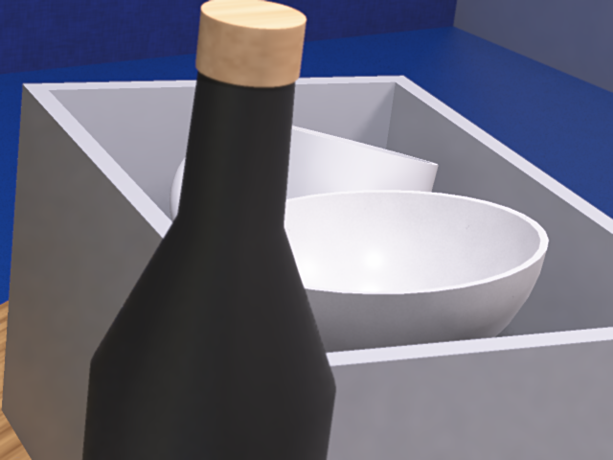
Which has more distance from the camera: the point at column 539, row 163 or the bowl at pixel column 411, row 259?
the point at column 539, row 163

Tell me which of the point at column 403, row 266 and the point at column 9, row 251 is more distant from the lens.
the point at column 9, row 251

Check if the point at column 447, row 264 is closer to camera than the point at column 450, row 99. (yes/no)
yes

